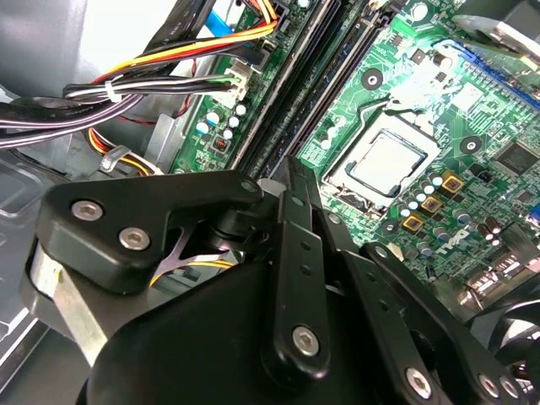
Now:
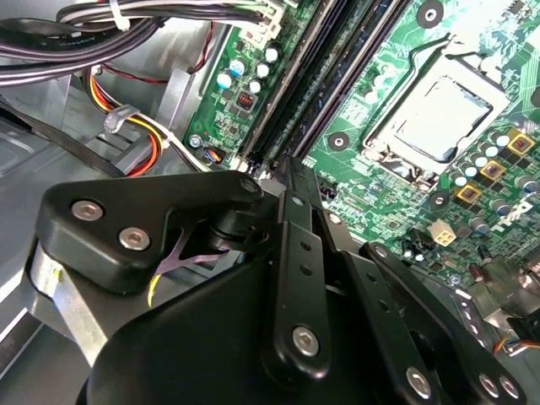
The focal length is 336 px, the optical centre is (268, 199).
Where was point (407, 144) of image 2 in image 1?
[358, 181]
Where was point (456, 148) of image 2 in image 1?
[399, 185]
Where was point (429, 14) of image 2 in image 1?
[371, 79]
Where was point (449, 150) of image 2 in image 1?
[394, 187]
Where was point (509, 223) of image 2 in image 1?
[450, 247]
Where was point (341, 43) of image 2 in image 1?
[300, 99]
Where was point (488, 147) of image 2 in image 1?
[426, 185]
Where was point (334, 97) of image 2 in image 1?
[294, 143]
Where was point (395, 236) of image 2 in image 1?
hidden
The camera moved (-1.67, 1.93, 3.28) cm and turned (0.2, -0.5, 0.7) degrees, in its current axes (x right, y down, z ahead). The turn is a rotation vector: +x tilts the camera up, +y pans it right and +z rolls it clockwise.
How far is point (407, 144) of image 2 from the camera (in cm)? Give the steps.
Match in image 1: (358, 181)
Lens distortion: small
With the camera's turn undone = (358, 181) rotated by (-0.2, 0.5, -0.7) degrees = (361, 181)
Shift in x = 361 − 407 = -46 px
Pixels from centre = 361 − 268 = 93 px
Depth = (focal length × move right − pixels from centre × move ahead) / shift = (336 × (-1.67) − 93 × 3.28) / (-46) = (-561.12 − 305.04) / (-46) = -866.16 / (-46) = 18.8 cm
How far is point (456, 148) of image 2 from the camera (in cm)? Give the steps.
Match in image 1: (399, 185)
Lens distortion: small
With the camera's turn undone = (399, 185) rotated by (-0.2, 0.5, -0.7) degrees = (402, 185)
Shift in x = 402 − 456 = -54 px
Pixels from centre = 402 − 268 = 134 px
Depth = (focal length × move right − pixels from centre × move ahead) / shift = (336 × (-1.67) − 134 × 3.28) / (-54) = (-561.12 − 439.52) / (-54) = -1000.64 / (-54) = 18.5 cm
